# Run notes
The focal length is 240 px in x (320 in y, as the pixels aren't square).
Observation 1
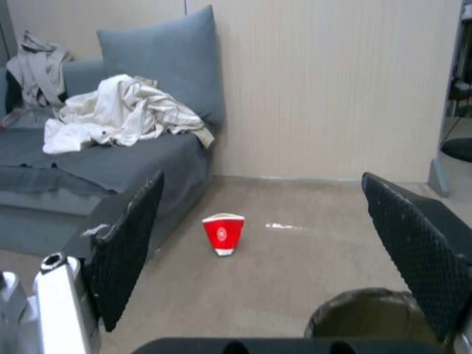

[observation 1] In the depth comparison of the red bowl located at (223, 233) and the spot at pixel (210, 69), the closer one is the red bowl located at (223, 233).
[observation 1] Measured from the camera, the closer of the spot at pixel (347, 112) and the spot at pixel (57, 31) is the spot at pixel (347, 112).
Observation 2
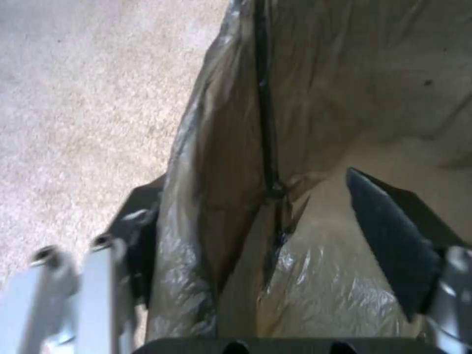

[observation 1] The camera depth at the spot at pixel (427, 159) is 4.1 feet.
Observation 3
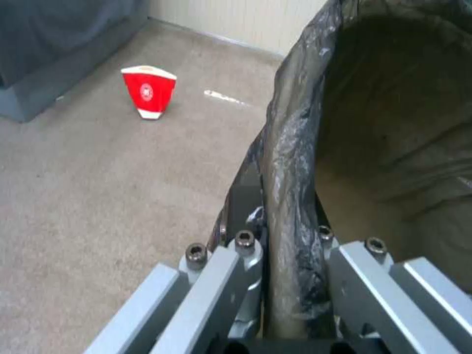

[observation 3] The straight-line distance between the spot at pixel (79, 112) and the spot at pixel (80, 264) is 1.3 feet.
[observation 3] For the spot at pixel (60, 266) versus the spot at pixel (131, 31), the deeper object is the spot at pixel (131, 31).
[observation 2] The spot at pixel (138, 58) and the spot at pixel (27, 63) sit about 0.6 feet from each other.
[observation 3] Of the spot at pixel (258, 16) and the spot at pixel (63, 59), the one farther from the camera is the spot at pixel (258, 16).
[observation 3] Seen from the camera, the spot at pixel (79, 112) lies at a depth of 2.2 feet.
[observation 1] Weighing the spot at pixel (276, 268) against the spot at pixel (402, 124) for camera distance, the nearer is the spot at pixel (276, 268).
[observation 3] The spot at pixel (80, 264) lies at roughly 1.4 feet from the camera.
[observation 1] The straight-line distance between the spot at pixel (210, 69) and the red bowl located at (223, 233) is 2.2 feet.
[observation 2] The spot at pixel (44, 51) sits 1.4 feet from the camera.
